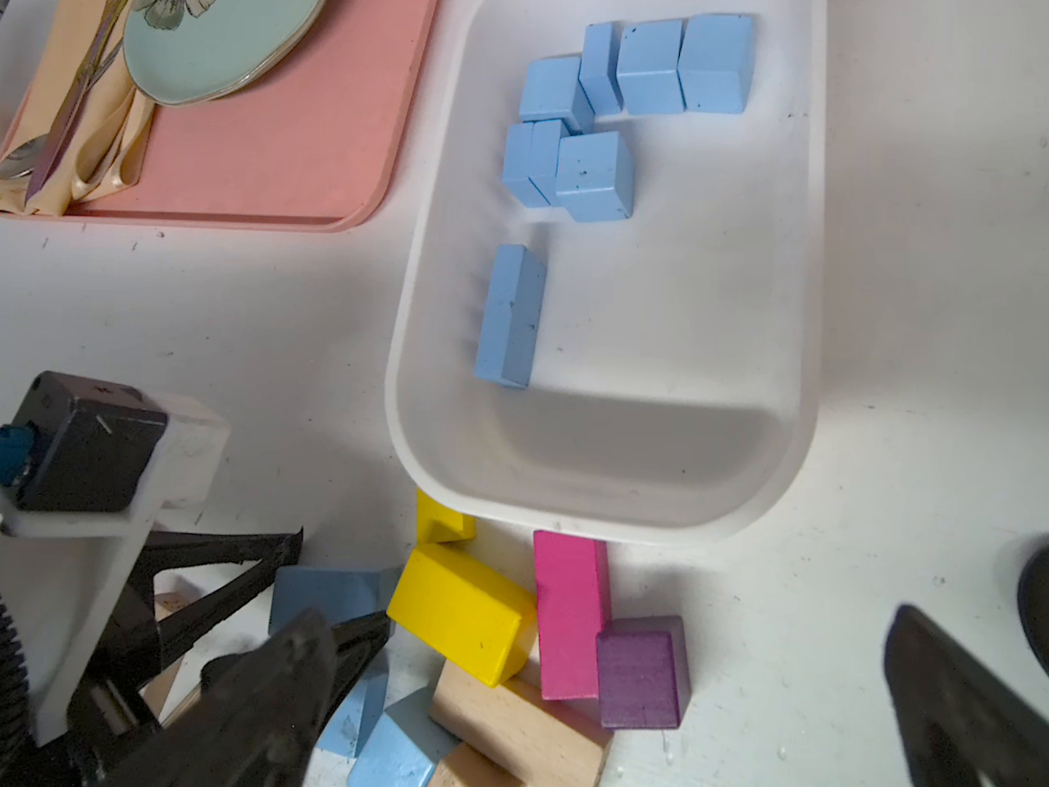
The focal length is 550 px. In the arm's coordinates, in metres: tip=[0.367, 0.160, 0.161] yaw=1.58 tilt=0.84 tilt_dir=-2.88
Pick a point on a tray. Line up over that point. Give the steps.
Tray: pixel (680, 276)
Going straight down, the gripper lands at: (707, 572)
Gap right in the picture ≈ -0.006 m
Gap up in the picture ≈ 0.122 m
Picture right, in the arm's axes = (cos(yaw), sin(yaw)) = (cos(1.58), sin(1.58)) = (-0.009, 1.000)
Picture up, in the arm's axes = (-sin(yaw), cos(yaw)) = (-1.000, -0.009)
Move = gap right × picture right + gap up × picture up = -0.006 × (-0.009, 1.000) + 0.122 × (-1.000, -0.009) = (-0.122, -0.007) m
Goal = tip + move = (0.367, 0.160) + (-0.122, -0.007) = (0.245, 0.153) m
Distance to move = √((-0.122)² + (-0.007)²) = 0.122 m
Lined up to begin with (within 0.02 m)? 0.122 ≥ 0.02, so no
